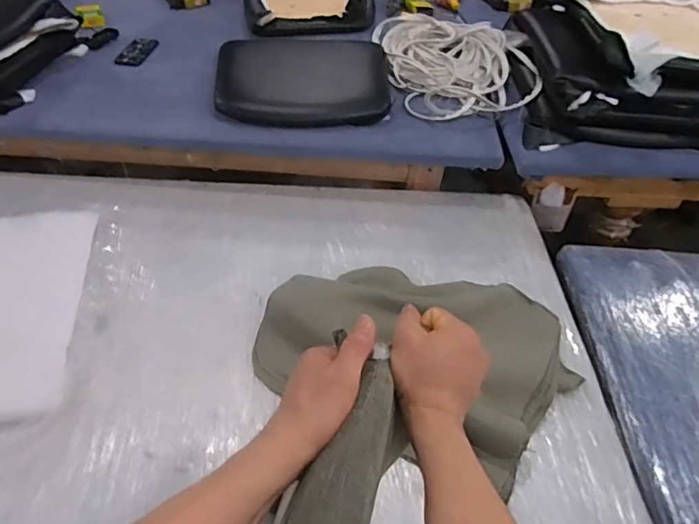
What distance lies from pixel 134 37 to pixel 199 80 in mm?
313

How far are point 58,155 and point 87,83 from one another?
0.710 feet

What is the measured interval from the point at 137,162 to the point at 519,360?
102.5 cm

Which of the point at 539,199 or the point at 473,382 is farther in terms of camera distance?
the point at 539,199

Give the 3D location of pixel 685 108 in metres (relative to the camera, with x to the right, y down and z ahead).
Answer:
(0.751, -0.351, 1.231)

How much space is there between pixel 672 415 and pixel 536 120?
0.684 metres

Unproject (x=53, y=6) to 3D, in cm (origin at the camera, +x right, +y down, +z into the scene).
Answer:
(-84.7, -73.0, 138.2)

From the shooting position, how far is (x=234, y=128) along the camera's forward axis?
1.318m

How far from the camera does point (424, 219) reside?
4.076ft

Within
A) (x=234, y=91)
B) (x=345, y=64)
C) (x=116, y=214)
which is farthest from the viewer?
(x=345, y=64)

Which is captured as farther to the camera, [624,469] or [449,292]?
[449,292]

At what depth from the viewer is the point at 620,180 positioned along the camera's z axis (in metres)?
1.301

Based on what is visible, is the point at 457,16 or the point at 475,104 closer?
the point at 475,104

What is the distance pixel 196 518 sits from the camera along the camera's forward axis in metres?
0.372

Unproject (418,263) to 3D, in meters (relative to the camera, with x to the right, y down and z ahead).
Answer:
(0.146, -0.001, 1.170)

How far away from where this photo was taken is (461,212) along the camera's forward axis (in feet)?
4.187

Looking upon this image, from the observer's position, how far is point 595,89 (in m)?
1.235

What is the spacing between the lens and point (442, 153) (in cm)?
127.6

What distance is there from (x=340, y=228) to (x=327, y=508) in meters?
0.857

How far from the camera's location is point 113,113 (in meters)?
1.355

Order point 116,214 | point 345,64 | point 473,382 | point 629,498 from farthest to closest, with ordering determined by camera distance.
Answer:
point 345,64 → point 116,214 → point 629,498 → point 473,382

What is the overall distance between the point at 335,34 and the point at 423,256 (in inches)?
32.44

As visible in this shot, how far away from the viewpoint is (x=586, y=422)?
0.943 meters
